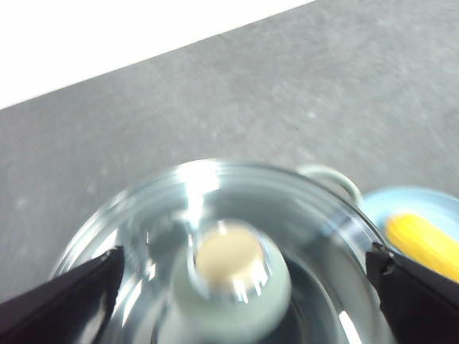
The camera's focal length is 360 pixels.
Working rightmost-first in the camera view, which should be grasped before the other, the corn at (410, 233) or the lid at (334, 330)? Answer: the corn
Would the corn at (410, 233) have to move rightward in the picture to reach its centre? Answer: no
